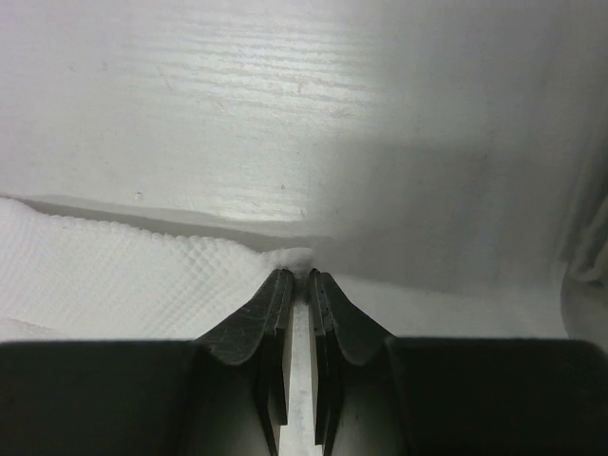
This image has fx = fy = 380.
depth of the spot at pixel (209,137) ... 14.8 cm
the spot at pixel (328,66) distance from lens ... 13.1 cm
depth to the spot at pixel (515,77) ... 12.1 cm
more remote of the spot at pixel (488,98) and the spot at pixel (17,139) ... the spot at pixel (17,139)
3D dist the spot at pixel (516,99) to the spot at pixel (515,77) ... 0.7 cm
